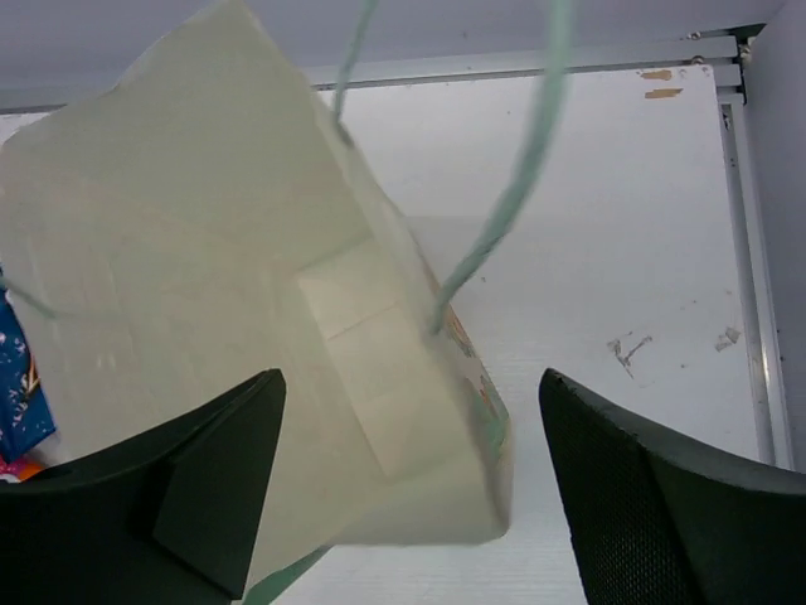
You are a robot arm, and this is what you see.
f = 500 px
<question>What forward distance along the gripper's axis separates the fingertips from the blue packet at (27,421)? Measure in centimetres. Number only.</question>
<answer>11.0</answer>
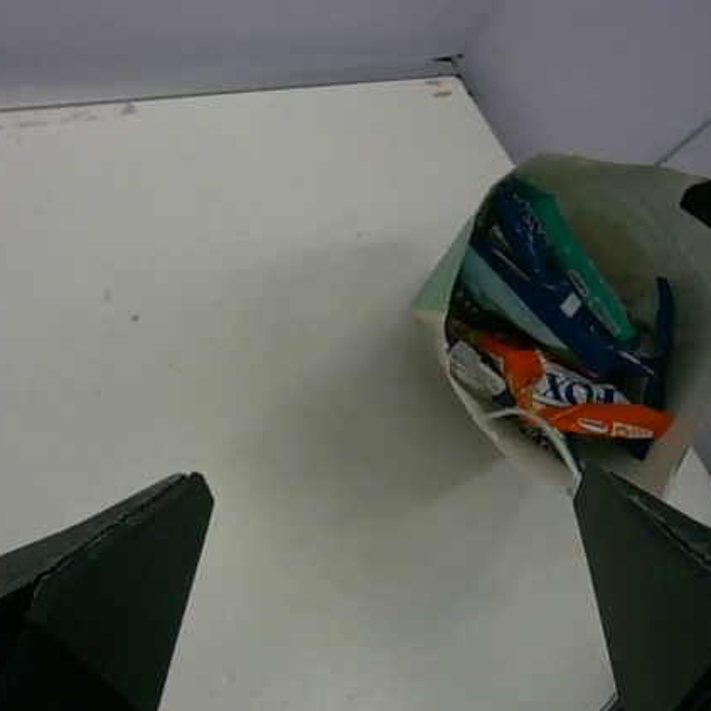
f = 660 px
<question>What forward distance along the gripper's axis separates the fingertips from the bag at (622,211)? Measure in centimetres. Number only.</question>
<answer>35.6</answer>
